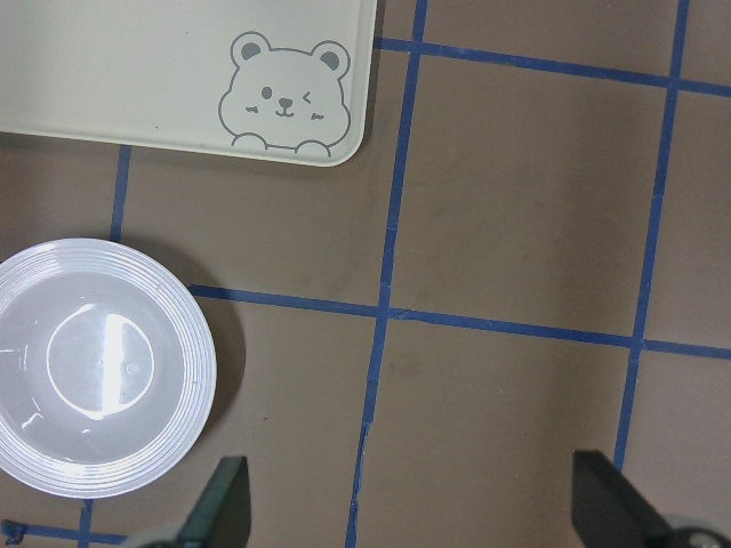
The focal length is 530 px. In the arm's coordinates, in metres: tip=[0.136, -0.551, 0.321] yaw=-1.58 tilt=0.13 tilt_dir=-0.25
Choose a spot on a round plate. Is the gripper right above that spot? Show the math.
Round plate: at (107, 356)
Where the gripper would land: (372, 342)
Gap right in the image ≈ -0.237 m
Gap up in the image ≈ -0.007 m
Image right, in the arm's axes = (cos(yaw), sin(yaw)) = (cos(-1.58), sin(-1.58)) = (-0.009, -1.000)
Image up, in the arm's axes = (-sin(yaw), cos(yaw)) = (1.000, -0.009)
Move = gap right × image right + gap up × image up = -0.237 × (-0.009, -1.000) + (-0.007) × (1.000, -0.009) = (-0.005, 0.237) m
New position = tip + move = (0.136, -0.551) + (-0.005, 0.237) = (0.131, -0.314) m
Length of the move = √((-0.005)² + 0.237²) = 0.237 m
Lined up (within 0.02 m)? 0.237 ≥ 0.02, so no
